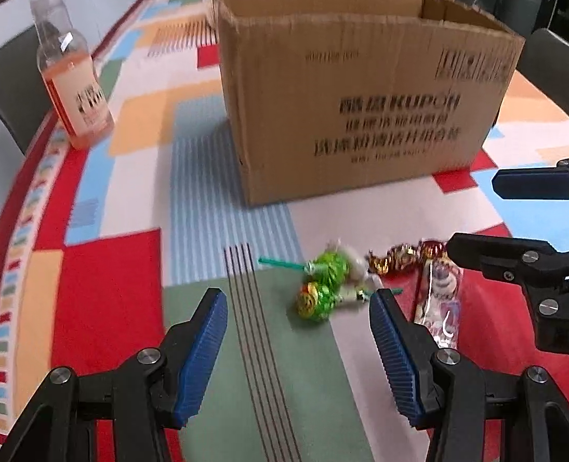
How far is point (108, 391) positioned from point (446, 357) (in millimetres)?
92

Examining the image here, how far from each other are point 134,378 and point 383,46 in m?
0.198

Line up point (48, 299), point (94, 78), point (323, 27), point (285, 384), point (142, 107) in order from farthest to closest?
point (142, 107), point (94, 78), point (48, 299), point (285, 384), point (323, 27)

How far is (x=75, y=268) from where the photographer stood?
0.738ft

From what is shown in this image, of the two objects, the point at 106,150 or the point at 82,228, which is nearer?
the point at 82,228

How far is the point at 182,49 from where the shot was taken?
469 millimetres

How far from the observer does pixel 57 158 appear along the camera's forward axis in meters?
0.306

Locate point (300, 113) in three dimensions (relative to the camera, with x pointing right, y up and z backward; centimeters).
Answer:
(0.9, 7.4, -19.1)

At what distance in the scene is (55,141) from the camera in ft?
1.077

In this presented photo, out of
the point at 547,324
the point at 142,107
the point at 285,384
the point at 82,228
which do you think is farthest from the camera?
the point at 142,107

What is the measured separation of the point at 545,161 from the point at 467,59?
9.69 inches

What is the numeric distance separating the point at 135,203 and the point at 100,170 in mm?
78

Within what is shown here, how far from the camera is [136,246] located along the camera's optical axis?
0.239 metres

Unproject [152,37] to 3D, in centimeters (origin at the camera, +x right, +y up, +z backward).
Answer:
(-27.8, 39.3, -53.1)

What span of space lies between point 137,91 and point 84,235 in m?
0.246

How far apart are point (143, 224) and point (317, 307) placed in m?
0.161

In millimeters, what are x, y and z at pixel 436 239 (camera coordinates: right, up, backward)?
(124, -8, -240)

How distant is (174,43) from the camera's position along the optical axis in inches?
19.44

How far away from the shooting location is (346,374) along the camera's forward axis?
7.18 inches

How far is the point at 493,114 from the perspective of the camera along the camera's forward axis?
22.4cm

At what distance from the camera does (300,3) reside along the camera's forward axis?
0.805ft

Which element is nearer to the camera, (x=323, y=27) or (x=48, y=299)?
(x=323, y=27)
